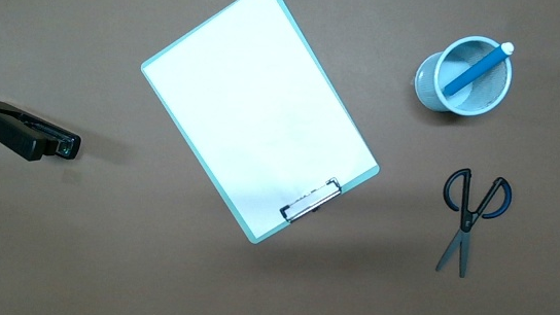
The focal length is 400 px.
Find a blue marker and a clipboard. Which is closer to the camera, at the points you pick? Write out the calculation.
Blue marker: at (502, 53), depth ~ 44.0 cm
Clipboard: at (248, 95), depth ~ 57.0 cm
Compare the depths: 44.0 < 57.0
Answer: blue marker
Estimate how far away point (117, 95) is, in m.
0.580
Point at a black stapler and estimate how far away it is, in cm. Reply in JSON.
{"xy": [31, 136], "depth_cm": 50.8}
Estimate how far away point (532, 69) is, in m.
0.548
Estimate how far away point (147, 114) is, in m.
0.582
